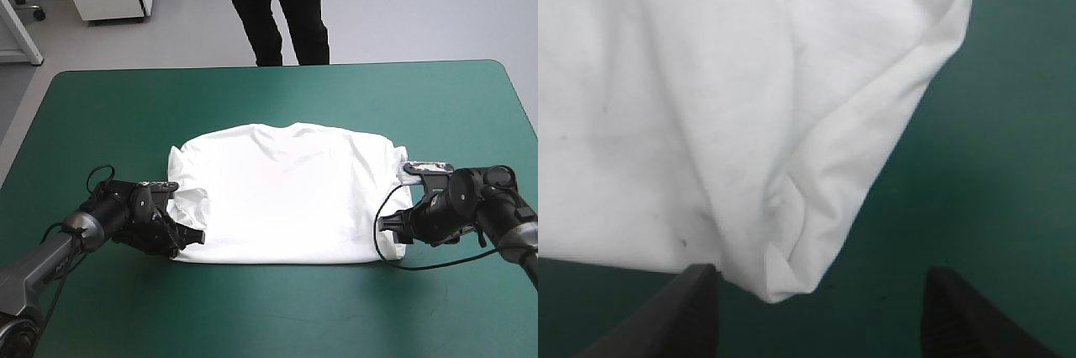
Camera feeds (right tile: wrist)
**tcp to the teal-green cover at (1047, 97) along the approach axis, how far
Use inches.**
Approximately 2.5 inches

**left shift needed to align gripper with the teal-green cover at (1047, 97)? Answer yes or no.**
No

**What's the vertical misalignment between the gripper heading and the teal-green cover at (1047, 97), seen in the wrist cam? Use inches.**
1.4 inches up

